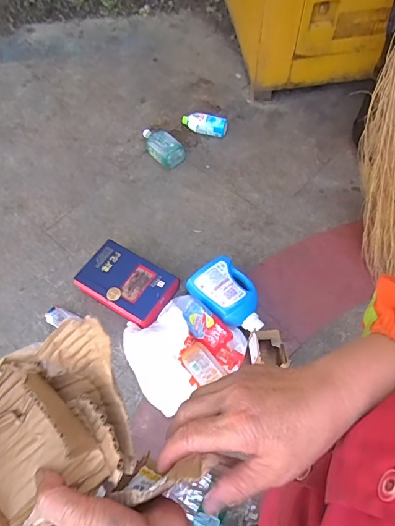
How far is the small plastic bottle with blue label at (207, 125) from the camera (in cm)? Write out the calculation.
Edge pixels: (181, 119), (227, 128)
Physical size ~ 20.0 cm
Apparent size = sqrt((227 - 181)**2 + (128 - 119)**2) = 47 px
Focal length ~ 390 px
Distance = focal length * physical size / apparent size = 390 * 20.0 / 47 = 166.0 cm
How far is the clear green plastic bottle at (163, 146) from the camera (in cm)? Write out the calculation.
Edge pixels: (143, 129), (182, 162)
Physical size ~ 20.7 cm
Apparent size = sqrt((182 - 143)**2 + (162 - 129)**2) = 51 px
Distance = focal length * physical size / apparent size = 390 * 20.7 / 51 = 158.3 cm
